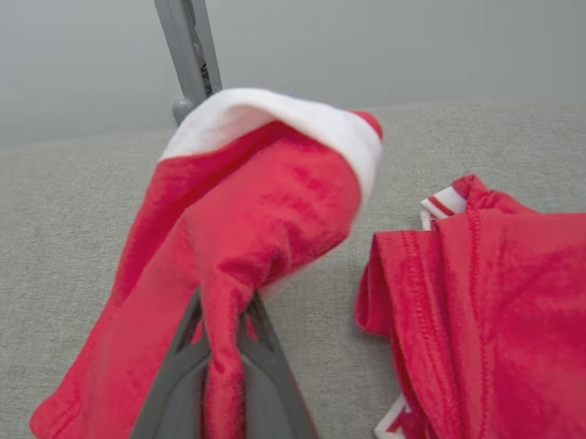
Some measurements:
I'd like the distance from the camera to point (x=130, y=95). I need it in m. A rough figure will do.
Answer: Approximately 0.62 m.
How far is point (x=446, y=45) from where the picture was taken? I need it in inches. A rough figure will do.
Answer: Approximately 24 in.
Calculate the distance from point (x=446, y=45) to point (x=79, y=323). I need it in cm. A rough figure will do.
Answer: Approximately 61 cm.
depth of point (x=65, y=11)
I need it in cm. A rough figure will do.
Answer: Approximately 53 cm.
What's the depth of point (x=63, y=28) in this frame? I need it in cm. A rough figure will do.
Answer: Approximately 54 cm.
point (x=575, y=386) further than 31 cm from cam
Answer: No.
